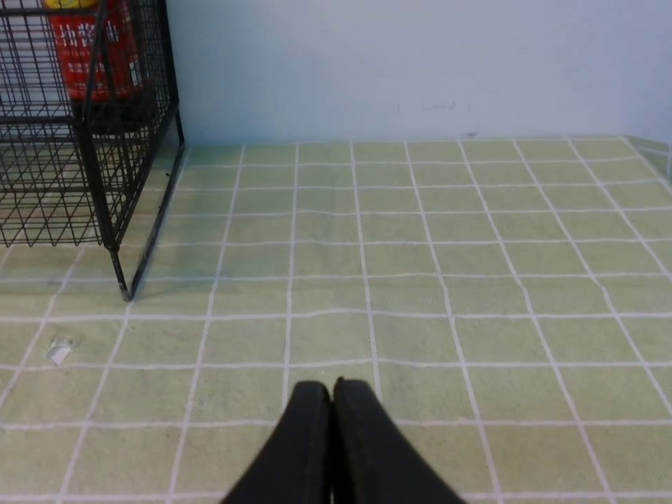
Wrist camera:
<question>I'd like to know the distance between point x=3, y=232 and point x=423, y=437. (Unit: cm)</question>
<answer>Estimated: 34.0 cm.</answer>
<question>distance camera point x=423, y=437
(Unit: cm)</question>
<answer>About 30.3 cm from the camera.</answer>
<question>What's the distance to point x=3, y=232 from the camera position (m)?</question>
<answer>Depth: 0.458 m.</answer>
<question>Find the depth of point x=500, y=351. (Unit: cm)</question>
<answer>35.1 cm, roughly.</answer>
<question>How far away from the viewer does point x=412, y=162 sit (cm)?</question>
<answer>About 54.9 cm from the camera.</answer>
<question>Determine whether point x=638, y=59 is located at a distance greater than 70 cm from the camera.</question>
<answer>No.</answer>
